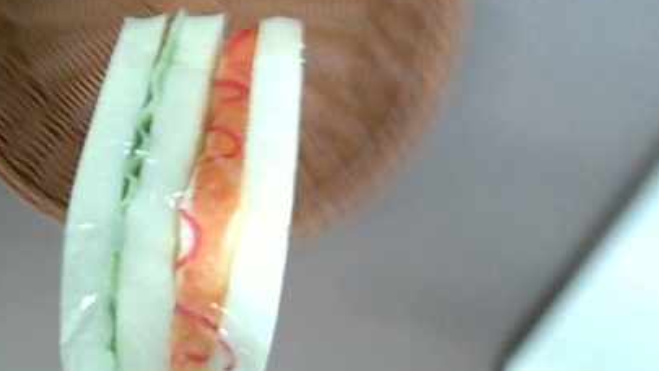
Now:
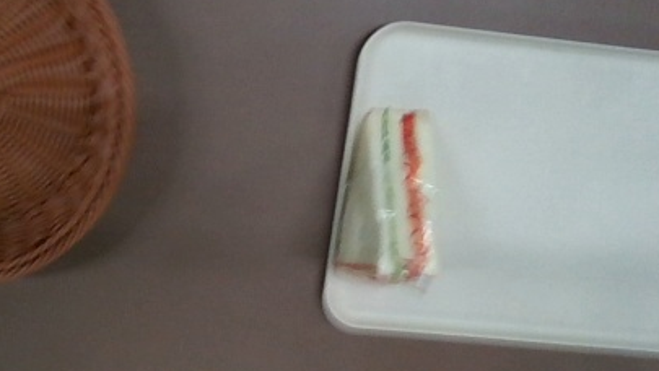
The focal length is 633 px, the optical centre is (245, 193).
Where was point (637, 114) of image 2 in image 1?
out of view
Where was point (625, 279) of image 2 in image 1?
out of view
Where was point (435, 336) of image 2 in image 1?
out of view
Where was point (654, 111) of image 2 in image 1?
out of view
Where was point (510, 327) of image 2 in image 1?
out of view
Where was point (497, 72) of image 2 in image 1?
out of view
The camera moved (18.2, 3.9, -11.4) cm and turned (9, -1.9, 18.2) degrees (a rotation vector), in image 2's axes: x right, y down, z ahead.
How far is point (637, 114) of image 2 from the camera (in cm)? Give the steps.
Match in image 1: out of view, so can't triangulate
Depth by eye ≈ 52.7 cm
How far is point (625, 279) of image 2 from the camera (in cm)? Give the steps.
Match in image 1: out of view, so can't triangulate
Depth by eye ≈ 56.4 cm
